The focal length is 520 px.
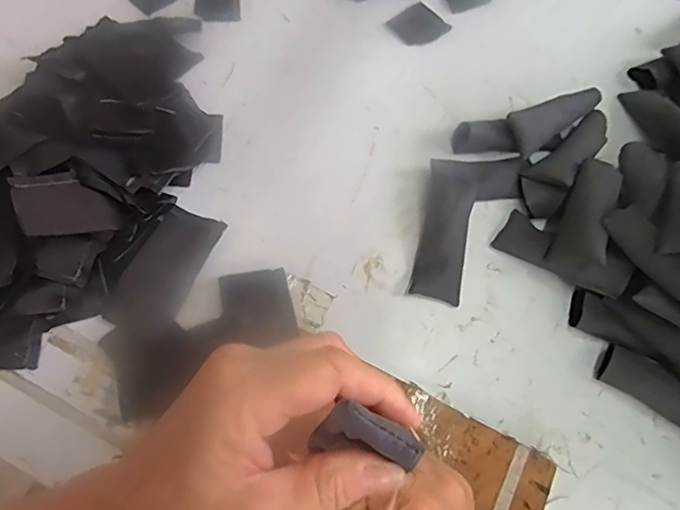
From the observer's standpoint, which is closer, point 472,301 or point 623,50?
point 472,301

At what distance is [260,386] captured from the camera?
169mm

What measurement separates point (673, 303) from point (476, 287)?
13.9cm

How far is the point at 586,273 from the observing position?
17.04 inches

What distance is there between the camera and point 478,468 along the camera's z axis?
379mm

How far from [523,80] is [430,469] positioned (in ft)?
1.47

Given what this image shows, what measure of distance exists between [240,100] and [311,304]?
22.7 centimetres

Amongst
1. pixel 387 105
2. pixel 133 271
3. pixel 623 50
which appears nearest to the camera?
pixel 133 271

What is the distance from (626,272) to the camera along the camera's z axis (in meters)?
0.42

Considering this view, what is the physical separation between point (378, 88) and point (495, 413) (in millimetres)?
328

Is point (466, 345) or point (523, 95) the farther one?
point (523, 95)

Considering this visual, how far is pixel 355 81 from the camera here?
54.0 cm

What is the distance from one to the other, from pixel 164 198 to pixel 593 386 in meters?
0.38

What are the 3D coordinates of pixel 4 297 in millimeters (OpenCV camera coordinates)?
(-253, 32, 381)

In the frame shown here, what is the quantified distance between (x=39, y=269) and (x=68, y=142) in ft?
0.34

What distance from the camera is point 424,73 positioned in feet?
1.80

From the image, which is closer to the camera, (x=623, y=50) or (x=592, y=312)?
(x=592, y=312)

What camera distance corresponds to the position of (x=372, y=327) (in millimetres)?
429

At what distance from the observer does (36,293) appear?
389mm

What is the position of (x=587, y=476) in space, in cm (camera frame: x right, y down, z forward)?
(18.1, 16.3, 39.4)

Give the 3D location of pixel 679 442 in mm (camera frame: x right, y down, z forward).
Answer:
(258, 144, 413)

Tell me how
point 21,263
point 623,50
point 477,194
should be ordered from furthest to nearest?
point 623,50 > point 477,194 > point 21,263

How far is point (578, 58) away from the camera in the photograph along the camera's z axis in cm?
57.6
